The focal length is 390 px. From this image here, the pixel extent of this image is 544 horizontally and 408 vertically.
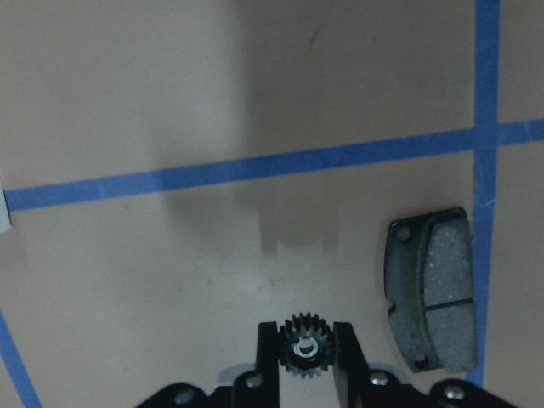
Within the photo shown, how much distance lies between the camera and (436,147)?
6.82 inches

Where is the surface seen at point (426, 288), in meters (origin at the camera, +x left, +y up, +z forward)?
(-0.072, -0.039, 0.186)

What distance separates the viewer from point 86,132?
0.543 feet

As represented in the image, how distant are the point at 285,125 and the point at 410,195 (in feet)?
0.22

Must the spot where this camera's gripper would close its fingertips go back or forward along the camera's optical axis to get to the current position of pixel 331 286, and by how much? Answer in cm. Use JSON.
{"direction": "forward", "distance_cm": 3.5}

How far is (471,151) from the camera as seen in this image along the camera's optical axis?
17.5cm

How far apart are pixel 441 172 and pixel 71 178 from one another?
16.4cm

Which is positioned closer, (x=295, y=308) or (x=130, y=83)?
(x=130, y=83)

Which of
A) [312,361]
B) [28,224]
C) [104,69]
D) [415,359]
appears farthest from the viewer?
[415,359]

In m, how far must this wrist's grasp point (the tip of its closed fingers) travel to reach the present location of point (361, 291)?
0.05

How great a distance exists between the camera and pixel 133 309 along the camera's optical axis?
0.20 metres

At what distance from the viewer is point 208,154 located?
171 millimetres

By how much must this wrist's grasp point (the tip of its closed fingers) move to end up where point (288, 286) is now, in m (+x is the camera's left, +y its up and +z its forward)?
(0.005, 0.017, 0.034)

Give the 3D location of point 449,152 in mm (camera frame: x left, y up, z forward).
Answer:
(-77, 23, 174)

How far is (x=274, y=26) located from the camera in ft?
0.51

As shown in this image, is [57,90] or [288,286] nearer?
[57,90]

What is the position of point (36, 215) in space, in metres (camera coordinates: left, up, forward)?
(0.107, -0.004, 0.177)

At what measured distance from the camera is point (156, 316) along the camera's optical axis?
0.649 feet

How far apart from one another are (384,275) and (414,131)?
70 millimetres

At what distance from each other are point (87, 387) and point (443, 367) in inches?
7.43

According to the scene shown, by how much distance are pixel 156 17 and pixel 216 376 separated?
17.5cm

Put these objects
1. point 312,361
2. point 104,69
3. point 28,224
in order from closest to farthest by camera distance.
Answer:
point 312,361 < point 104,69 < point 28,224

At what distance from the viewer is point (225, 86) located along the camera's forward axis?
0.16 meters

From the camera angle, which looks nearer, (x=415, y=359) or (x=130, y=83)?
(x=130, y=83)

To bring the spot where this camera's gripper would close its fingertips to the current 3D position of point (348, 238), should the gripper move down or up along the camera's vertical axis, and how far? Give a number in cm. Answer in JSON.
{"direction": "up", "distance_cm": 4.2}

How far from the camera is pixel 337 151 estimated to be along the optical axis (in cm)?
17.2

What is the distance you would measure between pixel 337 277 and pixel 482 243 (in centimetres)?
7.1
